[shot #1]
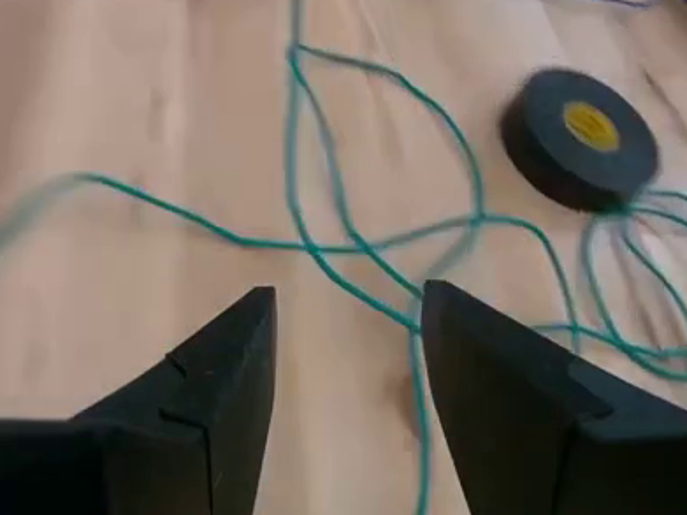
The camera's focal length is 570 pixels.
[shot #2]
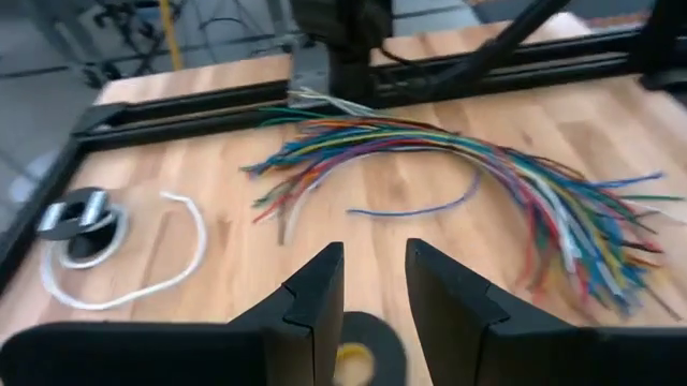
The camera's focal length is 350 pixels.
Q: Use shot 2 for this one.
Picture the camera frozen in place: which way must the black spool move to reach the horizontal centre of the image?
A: right
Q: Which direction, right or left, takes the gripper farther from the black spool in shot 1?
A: left
